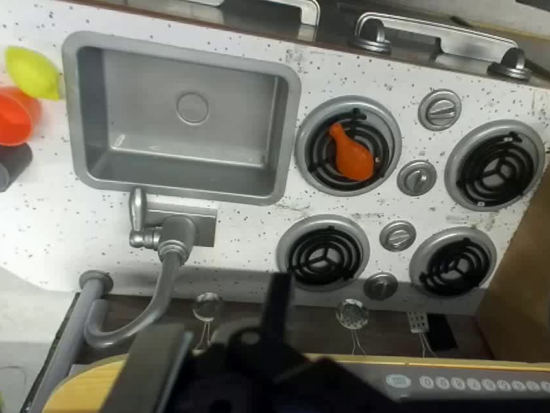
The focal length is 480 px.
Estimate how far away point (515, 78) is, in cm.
58.5
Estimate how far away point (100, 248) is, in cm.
62.9
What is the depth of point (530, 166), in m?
0.622
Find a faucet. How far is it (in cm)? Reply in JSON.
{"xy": [179, 231], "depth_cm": 57.2}
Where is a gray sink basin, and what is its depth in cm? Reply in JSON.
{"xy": [181, 112], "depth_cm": 60.7}
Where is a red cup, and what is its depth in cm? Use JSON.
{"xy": [6, 111], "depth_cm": 49.5}
